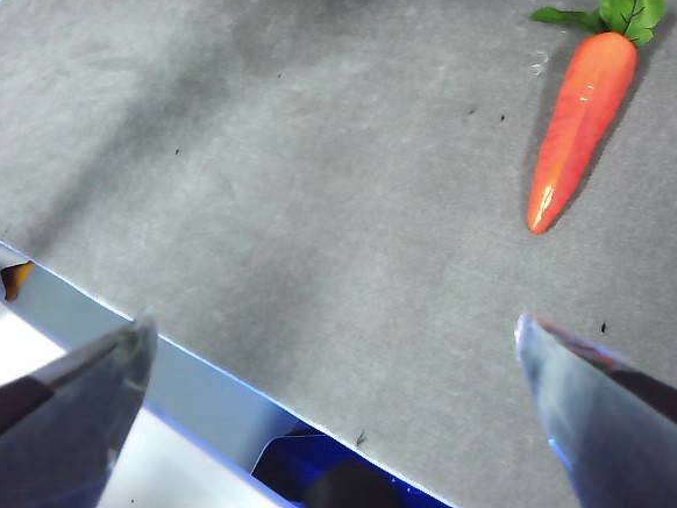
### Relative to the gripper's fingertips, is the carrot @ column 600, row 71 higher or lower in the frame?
Higher.

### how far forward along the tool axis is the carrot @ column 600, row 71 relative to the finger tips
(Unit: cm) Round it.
23 centimetres.

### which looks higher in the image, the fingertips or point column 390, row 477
The fingertips.

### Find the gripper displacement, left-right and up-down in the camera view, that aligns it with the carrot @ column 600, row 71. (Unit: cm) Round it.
17 centimetres to the right; 4 centimetres up.

